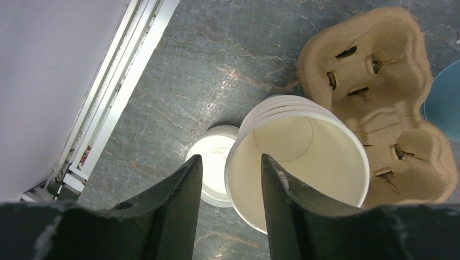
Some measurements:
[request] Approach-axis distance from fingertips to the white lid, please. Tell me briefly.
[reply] 0.086 m more.
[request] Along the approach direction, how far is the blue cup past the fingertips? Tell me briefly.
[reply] The blue cup is 0.122 m ahead.
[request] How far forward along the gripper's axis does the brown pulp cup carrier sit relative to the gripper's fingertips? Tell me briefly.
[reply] Still 0.126 m.
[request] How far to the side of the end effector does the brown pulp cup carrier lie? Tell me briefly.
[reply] Best guess: 0.144 m right.
